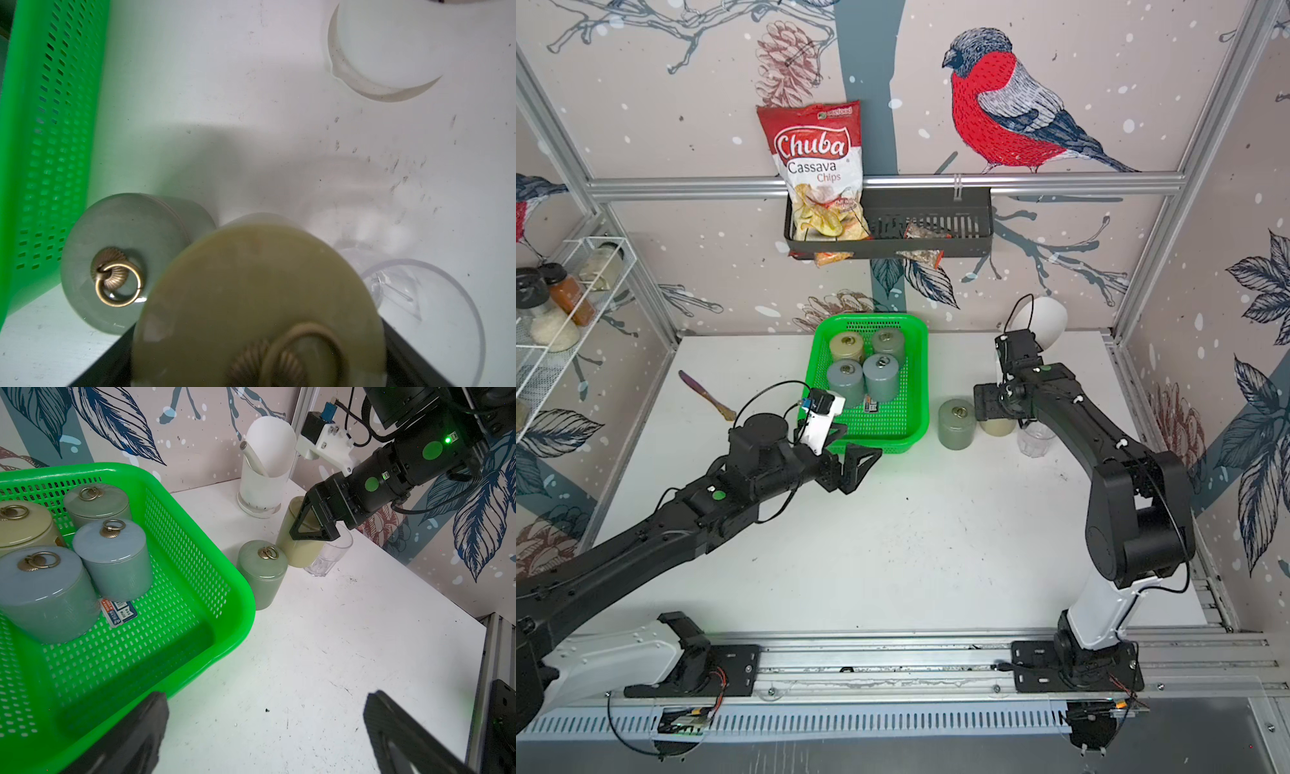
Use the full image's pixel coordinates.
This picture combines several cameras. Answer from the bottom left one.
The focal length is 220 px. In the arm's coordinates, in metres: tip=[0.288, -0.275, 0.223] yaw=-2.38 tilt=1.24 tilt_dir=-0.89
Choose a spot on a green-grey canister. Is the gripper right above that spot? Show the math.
Green-grey canister: pixel (261, 574)
Spot straight below the gripper: (222, 759)
Gap right in the image ≈ 0.020 m
Gap up in the image ≈ 0.190 m
Image right, in the arm's axes = (cos(yaw), sin(yaw)) = (cos(-2.38), sin(-2.38)) = (-0.724, -0.690)
Image up, in the arm's axes = (-sin(yaw), cos(yaw)) = (0.690, -0.724)
Move = gap right × image right + gap up × image up = 0.020 × (-0.724, -0.690) + 0.190 × (0.690, -0.724) = (0.117, -0.151) m
New position = tip + move = (0.288, -0.275) + (0.117, -0.151) = (0.405, -0.426) m
Length of the move = √(0.117² + (-0.151)²) = 0.191 m
Lined up (within 0.02 m)? 0.191 ≥ 0.02, so no
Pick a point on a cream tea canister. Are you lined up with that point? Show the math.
Cream tea canister: pixel (297, 550)
Spot straight below the gripper: (222, 759)
Gap right in the image ≈ 0.076 m
Gap up in the image ≈ 0.247 m
Image right, in the arm's axes = (cos(yaw), sin(yaw)) = (cos(-2.38), sin(-2.38)) = (-0.724, -0.690)
Image up, in the arm's axes = (-sin(yaw), cos(yaw)) = (0.690, -0.724)
Move = gap right × image right + gap up × image up = 0.076 × (-0.724, -0.690) + 0.247 × (0.690, -0.724) = (0.115, -0.231) m
New position = tip + move = (0.288, -0.275) + (0.115, -0.231) = (0.403, -0.506) m
Length of the move = √(0.115² + (-0.231)²) = 0.258 m
Lined up (within 0.02 m)? 0.258 ≥ 0.02, so no
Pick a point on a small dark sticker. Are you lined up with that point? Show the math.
Small dark sticker: pixel (119, 613)
Spot straight below the gripper: (222, 759)
Gap right in the image ≈ -0.170 m
Gap up in the image ≈ 0.150 m
Image right, in the arm's axes = (cos(yaw), sin(yaw)) = (cos(-2.38), sin(-2.38)) = (-0.724, -0.690)
Image up, in the arm's axes = (-sin(yaw), cos(yaw)) = (0.690, -0.724)
Move = gap right × image right + gap up × image up = -0.170 × (-0.724, -0.690) + 0.150 × (0.690, -0.724) = (0.227, 0.009) m
New position = tip + move = (0.288, -0.275) + (0.227, 0.009) = (0.515, -0.266) m
Length of the move = √(0.227² + 0.009²) = 0.227 m
Lined up (within 0.02 m)? 0.227 ≥ 0.02, so no
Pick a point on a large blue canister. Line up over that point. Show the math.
Large blue canister: pixel (39, 591)
Spot straight below the gripper: (222, 759)
Gap right in the image ≈ -0.209 m
Gap up in the image ≈ 0.111 m
Image right, in the arm's axes = (cos(yaw), sin(yaw)) = (cos(-2.38), sin(-2.38)) = (-0.724, -0.690)
Image up, in the arm's axes = (-sin(yaw), cos(yaw)) = (0.690, -0.724)
Move = gap right × image right + gap up × image up = -0.209 × (-0.724, -0.690) + 0.111 × (0.690, -0.724) = (0.228, 0.064) m
New position = tip + move = (0.288, -0.275) + (0.228, 0.064) = (0.516, -0.211) m
Length of the move = √(0.228² + 0.064²) = 0.237 m
Lined up before the move (within 0.02 m)? 0.237 ≥ 0.02, so no
